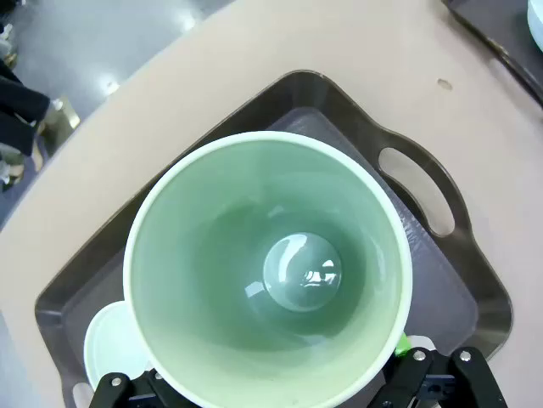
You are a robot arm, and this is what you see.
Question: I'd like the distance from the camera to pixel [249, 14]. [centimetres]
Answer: Its depth is about 31.1 centimetres.

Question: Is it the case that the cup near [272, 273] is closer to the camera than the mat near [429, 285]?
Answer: yes

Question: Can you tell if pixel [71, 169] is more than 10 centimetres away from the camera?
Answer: yes

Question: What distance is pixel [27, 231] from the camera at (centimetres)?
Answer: That's 29.4 centimetres.

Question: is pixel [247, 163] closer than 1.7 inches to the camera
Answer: no

